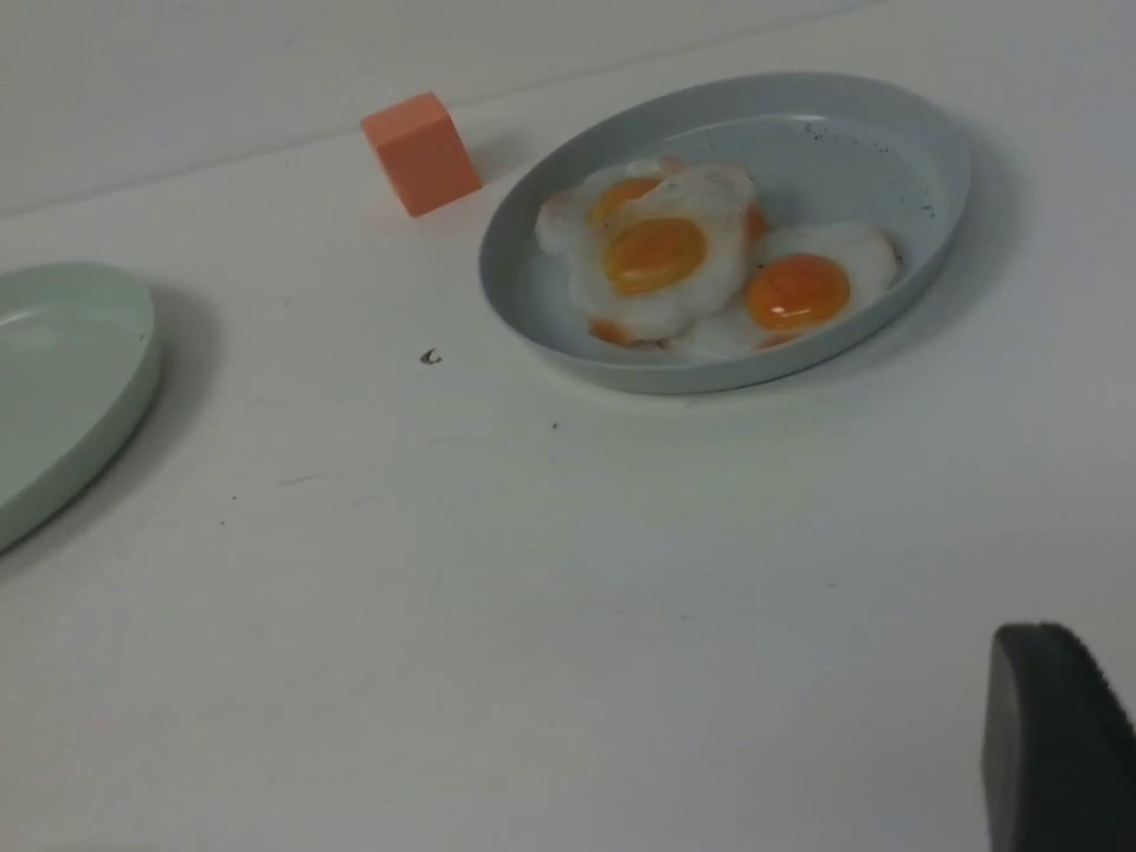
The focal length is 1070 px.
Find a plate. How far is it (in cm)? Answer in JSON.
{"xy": [849, 146], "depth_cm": 44.4}
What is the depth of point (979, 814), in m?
0.24
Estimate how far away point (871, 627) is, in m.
0.28
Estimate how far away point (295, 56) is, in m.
0.54
